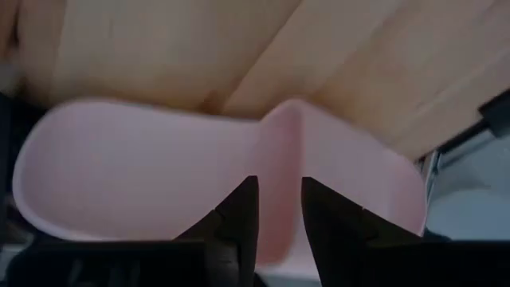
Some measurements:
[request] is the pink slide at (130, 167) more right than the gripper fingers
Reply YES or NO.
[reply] NO.
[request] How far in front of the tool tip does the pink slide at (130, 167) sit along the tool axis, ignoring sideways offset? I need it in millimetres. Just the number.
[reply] 39
